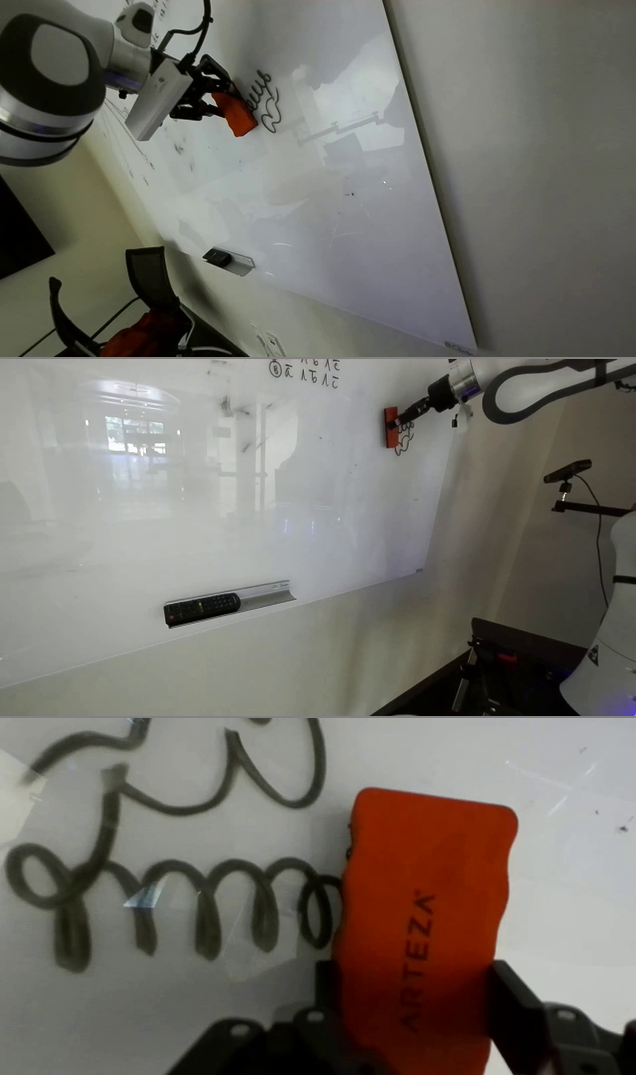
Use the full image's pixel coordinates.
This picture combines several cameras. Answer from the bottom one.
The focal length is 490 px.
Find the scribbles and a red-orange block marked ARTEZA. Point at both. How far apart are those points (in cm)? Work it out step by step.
Scribbles: at (208, 920), depth ≈ 17.2 cm
Red-orange block marked ARTEZA: at (431, 847), depth ≈ 15.6 cm
Offset in the image plane ≈ 7.8 cm
Depth offset = 17.2 - 15.6 = 1.6 cm
Total distance = √(offset in the image plane² + depth offset²) = √(7.8² + 1.6²) = 8.0 cm
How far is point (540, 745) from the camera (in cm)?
22.9
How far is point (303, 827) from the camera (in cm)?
18.3
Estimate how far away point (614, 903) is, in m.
0.255
